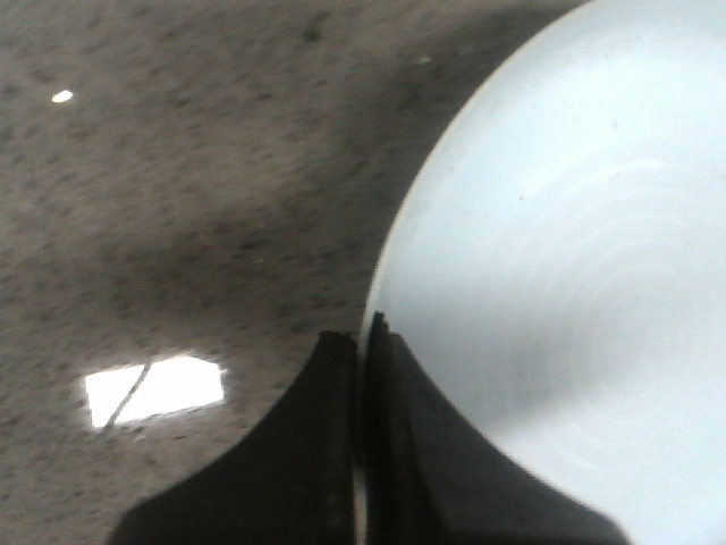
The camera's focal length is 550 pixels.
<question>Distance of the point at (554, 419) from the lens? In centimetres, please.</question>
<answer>16.3 centimetres.</answer>
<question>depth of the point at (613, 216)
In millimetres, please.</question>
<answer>157 millimetres.</answer>
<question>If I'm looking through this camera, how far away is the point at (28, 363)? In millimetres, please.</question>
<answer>174 millimetres.</answer>
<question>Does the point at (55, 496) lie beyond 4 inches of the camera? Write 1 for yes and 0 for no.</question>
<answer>1</answer>
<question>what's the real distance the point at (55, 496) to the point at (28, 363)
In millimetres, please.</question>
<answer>43 millimetres.</answer>
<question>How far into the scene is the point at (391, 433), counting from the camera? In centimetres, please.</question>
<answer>8.4 centimetres.</answer>
